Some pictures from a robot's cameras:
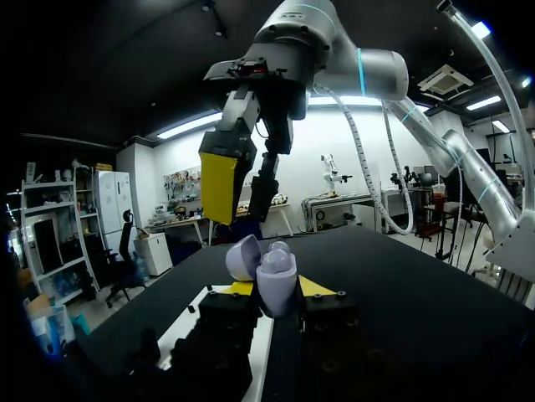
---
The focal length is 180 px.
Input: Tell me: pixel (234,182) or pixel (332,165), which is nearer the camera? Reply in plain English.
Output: I'd say pixel (234,182).
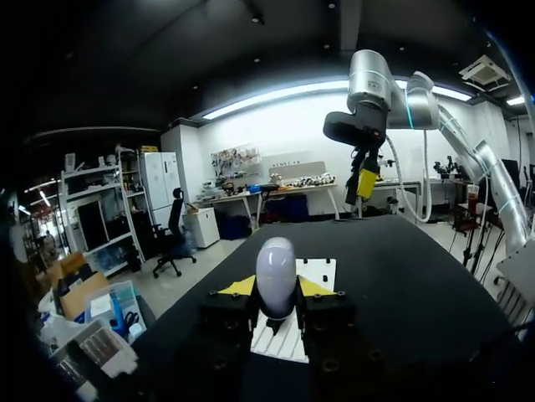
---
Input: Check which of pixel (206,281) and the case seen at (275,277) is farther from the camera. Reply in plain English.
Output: I think pixel (206,281).
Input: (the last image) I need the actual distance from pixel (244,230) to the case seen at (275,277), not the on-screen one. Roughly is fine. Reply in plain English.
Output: Roughly 10 ft.
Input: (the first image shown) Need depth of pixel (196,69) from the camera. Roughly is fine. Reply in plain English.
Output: That's 7 ft.
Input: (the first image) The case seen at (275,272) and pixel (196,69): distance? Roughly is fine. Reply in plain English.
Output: Best guess: 11 ft.
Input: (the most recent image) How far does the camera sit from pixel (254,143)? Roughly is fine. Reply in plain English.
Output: It's roughly 11 ft from the lens.
